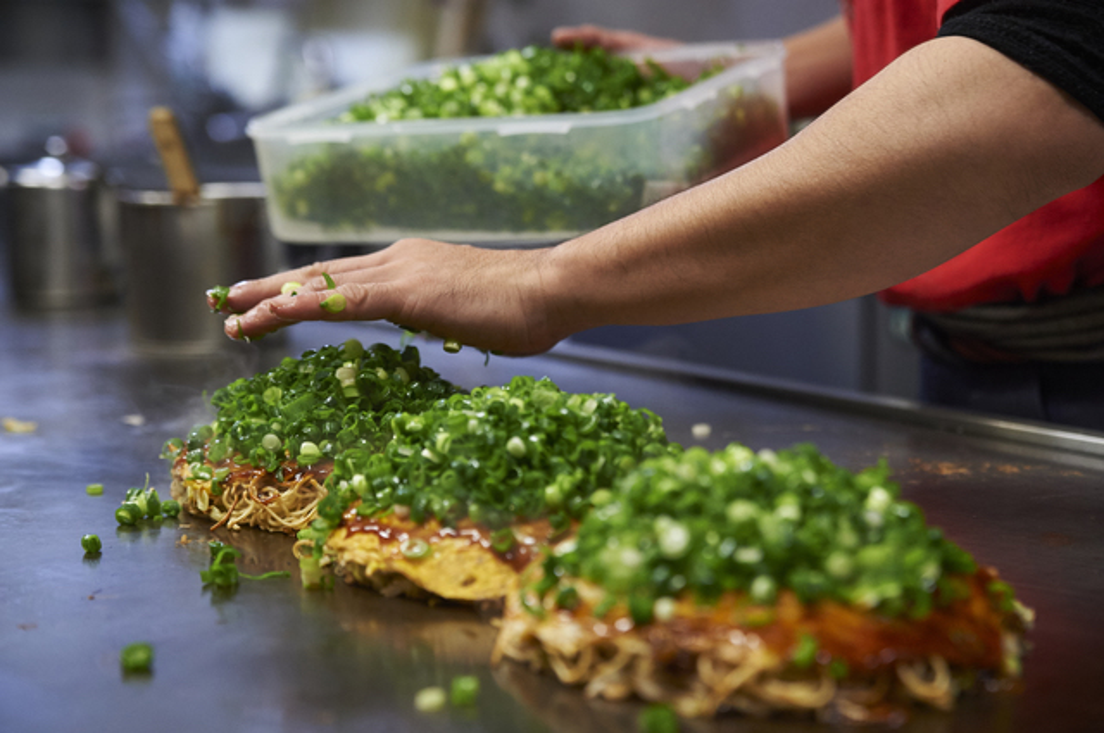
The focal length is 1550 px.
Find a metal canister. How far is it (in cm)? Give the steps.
Location: (190, 261)
Endpoints: (137, 349), (238, 183)
Span in pixels = sqrt((238 - 137)^2 + (349 - 183)^2) = 194 px
True span: about 15.3 cm
Depth = focal length * true span / span in pixels = 1550 * 15.3 / 194 = 122.2 cm
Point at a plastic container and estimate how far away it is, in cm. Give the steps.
Location: (513, 157)
Endpoints: (269, 194), (782, 121)
Span in pixels = sqrt((782 - 269)^2 + (194 - 121)^2) = 518 px
True span: about 33.4 cm
Depth = focal length * true span / span in pixels = 1550 * 33.4 / 518 = 99.9 cm
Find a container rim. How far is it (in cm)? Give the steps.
Location: (520, 125)
Endpoints: (245, 130), (784, 57)
Span in pixels = sqrt((784 - 245)^2 + (130 - 57)^2) = 544 px
True span: about 36.3 cm
Depth = focal length * true span / span in pixels = 1550 * 36.3 / 544 = 103.4 cm
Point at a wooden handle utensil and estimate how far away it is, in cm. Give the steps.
Location: (175, 156)
Endpoints: (157, 107), (190, 202)
Span in pixels = sqrt((190 - 157)^2 + (202 - 107)^2) = 101 px
True span: about 7.7 cm
Depth = focal length * true span / span in pixels = 1550 * 7.7 / 101 = 118.2 cm
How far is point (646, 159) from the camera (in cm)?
96.0
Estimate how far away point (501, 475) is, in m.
0.736
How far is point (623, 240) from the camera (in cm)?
81.1
